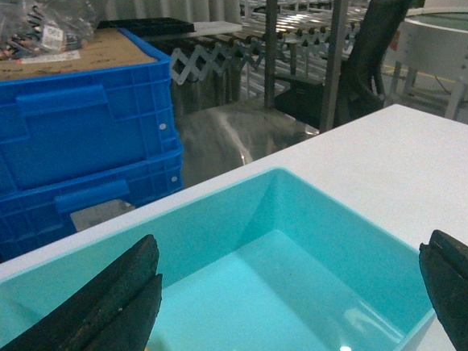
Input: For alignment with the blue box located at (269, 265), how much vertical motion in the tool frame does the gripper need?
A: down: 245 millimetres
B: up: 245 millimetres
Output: A: down: 245 millimetres
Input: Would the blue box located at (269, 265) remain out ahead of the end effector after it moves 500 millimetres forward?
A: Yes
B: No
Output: B: No
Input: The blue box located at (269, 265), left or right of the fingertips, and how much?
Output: left: 3 millimetres
